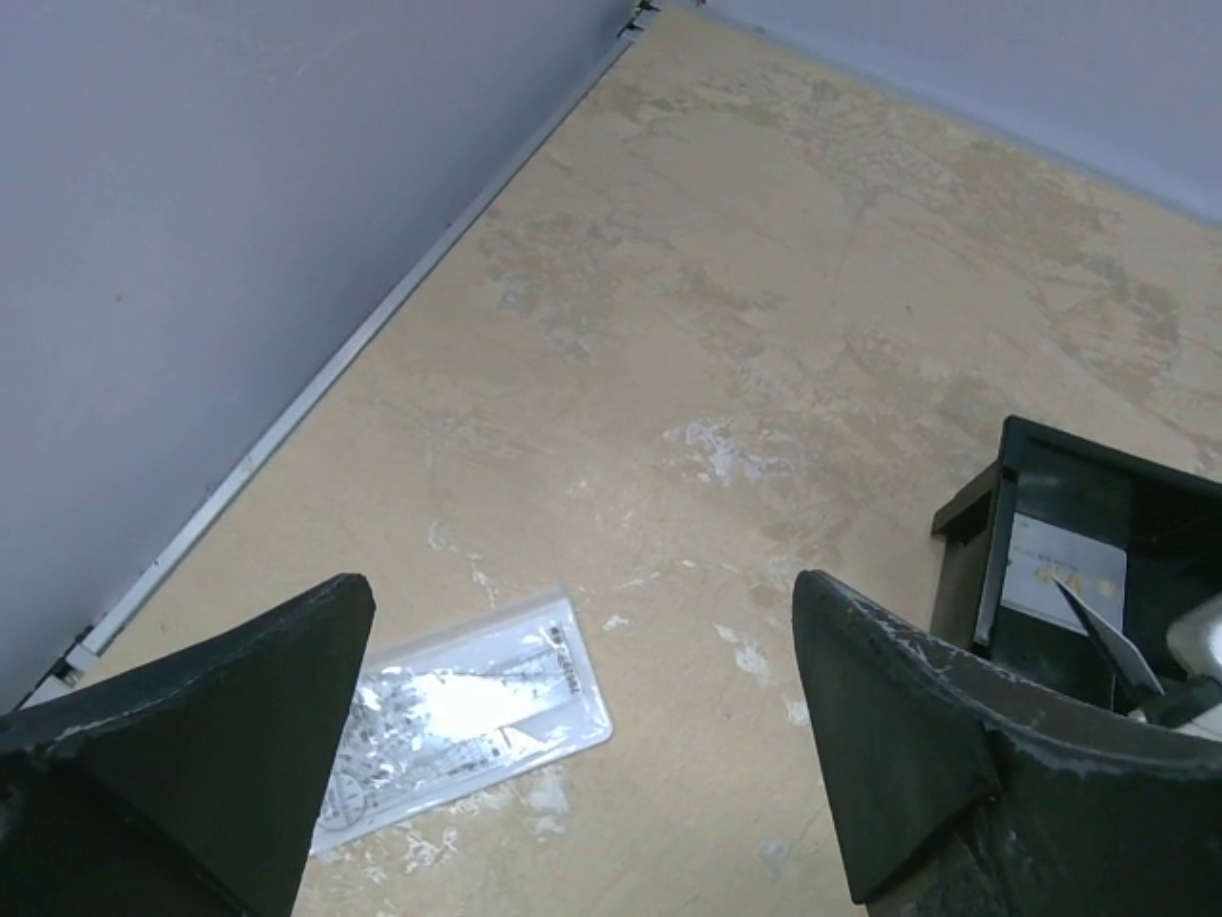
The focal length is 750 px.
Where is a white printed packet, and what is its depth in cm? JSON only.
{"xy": [459, 717], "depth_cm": 36.6}
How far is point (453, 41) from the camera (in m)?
0.459
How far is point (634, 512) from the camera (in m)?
0.419
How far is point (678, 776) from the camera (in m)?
0.362
